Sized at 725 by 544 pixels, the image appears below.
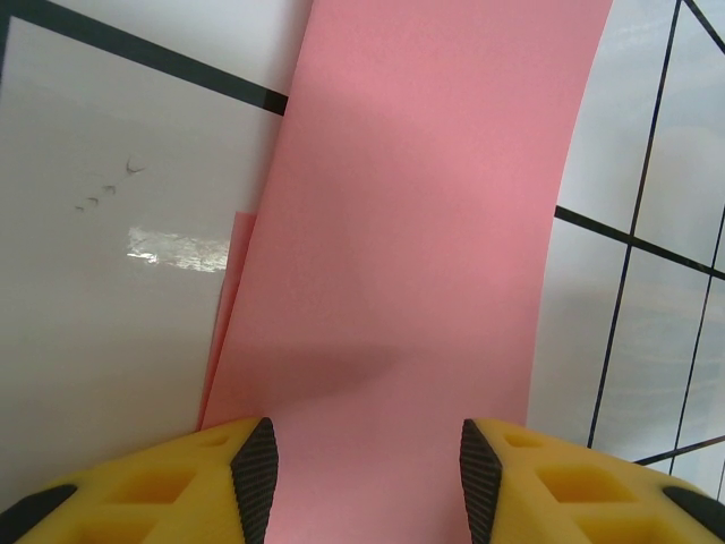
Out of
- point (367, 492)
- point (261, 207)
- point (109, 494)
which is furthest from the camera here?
point (367, 492)

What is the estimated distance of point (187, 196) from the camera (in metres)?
0.080

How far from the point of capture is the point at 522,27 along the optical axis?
125 mm

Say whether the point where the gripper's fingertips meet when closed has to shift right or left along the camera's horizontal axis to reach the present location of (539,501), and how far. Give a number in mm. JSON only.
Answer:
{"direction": "right", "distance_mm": 23}

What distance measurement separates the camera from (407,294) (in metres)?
0.112

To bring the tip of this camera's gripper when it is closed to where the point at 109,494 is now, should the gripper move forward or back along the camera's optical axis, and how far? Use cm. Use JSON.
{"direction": "back", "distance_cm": 3.1}

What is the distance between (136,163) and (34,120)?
0.015 meters

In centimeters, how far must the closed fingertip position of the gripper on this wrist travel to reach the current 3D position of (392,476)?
3.0

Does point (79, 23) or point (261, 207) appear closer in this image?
point (79, 23)

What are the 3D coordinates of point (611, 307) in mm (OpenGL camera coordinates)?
(100, -13, -177)

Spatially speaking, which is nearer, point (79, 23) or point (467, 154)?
point (79, 23)

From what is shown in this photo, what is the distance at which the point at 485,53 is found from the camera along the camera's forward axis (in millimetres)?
117

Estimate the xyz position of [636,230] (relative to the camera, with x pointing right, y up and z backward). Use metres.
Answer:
(0.112, 0.018, -0.181)

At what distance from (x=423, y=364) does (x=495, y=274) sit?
0.118 ft

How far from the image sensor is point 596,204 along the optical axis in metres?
0.160

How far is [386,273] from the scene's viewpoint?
0.354 feet

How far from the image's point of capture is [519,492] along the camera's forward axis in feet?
0.205

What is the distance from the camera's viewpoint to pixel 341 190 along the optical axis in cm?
9.8

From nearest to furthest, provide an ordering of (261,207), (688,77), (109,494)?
(109,494) < (261,207) < (688,77)

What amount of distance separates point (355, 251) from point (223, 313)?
0.105 feet

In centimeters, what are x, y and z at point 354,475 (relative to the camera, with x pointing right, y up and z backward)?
(-0.2, -4.9, -10.9)

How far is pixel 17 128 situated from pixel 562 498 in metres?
0.100

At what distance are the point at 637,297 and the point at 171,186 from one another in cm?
18.9

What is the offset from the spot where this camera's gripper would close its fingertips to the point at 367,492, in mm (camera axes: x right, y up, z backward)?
(0, -20, -18)

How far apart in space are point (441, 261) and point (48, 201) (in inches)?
3.37

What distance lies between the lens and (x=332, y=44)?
92 mm

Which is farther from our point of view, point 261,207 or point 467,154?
point 467,154
